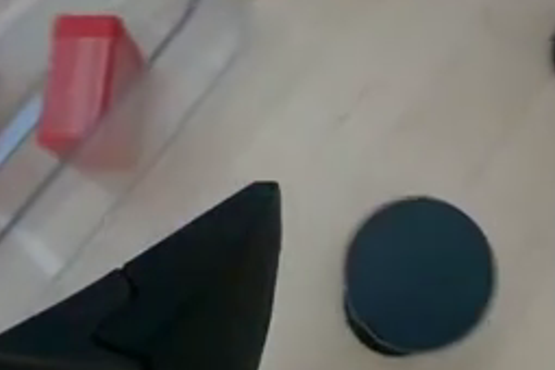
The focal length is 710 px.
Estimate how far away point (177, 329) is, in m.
0.064
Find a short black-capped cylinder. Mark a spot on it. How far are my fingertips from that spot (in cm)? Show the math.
Where the fingertips would meet: at (419, 215), depth ≈ 11.0 cm
Short black-capped cylinder: at (418, 273), depth ≈ 21.1 cm
Forward = object depth - fingertip depth = 21.1 - 11.0 = 10.1 cm
Right of the fingertips ≈ 0.9 cm
Down from the fingertips ≈ 3.5 cm
Total distance = √(forward² + right² + down²) = √(10.1² + 0.9² + 3.5²) = 10.7 cm
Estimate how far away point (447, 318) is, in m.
0.207
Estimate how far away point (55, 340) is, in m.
0.060
